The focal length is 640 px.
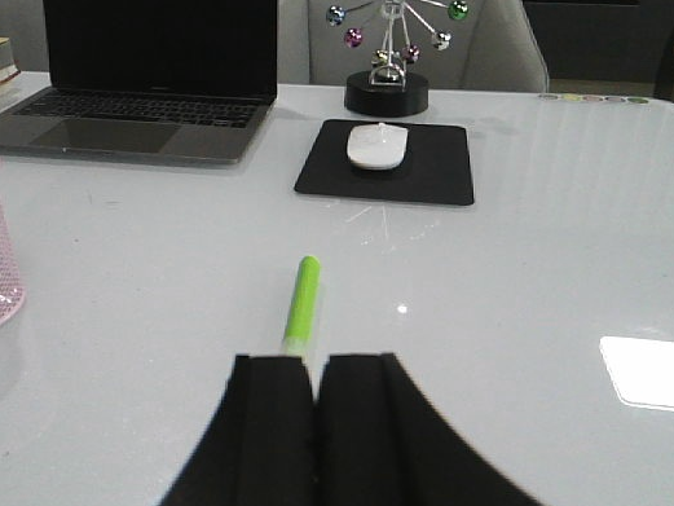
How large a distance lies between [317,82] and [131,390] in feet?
2.572

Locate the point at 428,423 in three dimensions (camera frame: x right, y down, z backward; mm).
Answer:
(13, 25, -94)

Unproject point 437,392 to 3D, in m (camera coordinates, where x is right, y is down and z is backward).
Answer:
(0.056, 0.078, -0.366)

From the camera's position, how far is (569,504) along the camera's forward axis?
12.06 inches

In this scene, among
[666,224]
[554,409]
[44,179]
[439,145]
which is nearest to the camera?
[554,409]

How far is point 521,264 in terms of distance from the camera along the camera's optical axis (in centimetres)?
48.8

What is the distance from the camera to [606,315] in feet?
1.430

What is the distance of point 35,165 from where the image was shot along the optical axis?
623 mm

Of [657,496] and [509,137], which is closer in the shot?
[657,496]

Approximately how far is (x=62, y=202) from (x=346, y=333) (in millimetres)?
305

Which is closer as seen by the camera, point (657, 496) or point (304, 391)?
point (304, 391)

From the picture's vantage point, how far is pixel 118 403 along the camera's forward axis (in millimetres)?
350

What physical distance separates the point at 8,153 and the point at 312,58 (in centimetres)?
53.8

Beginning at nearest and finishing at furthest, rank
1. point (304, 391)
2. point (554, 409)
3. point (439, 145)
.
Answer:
point (304, 391) < point (554, 409) < point (439, 145)

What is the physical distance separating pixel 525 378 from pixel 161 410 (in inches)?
8.16

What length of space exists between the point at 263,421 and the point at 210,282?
1.202 feet

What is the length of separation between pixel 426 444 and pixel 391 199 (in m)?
0.491

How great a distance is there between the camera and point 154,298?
0.435 meters

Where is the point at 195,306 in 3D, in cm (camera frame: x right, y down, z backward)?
(-9.6, 3.6, -42.9)

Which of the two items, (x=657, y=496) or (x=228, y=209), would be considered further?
(x=228, y=209)

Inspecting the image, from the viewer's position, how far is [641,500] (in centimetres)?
31.0

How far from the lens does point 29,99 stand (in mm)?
769

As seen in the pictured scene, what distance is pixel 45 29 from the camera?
79.2 centimetres
